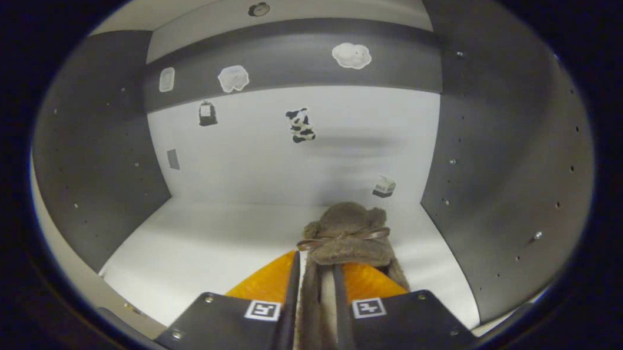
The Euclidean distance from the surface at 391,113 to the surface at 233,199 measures 30 centimeters.
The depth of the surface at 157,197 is 29 centimeters.
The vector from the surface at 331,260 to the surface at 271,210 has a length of 19 centimeters.
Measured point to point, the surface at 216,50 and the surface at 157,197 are 32 centimeters apart.
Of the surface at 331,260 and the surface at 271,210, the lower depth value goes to the surface at 331,260.
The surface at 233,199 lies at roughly 31 centimeters from the camera.
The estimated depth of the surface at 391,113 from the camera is 23 centimeters.
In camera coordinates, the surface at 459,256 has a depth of 16 centimeters.
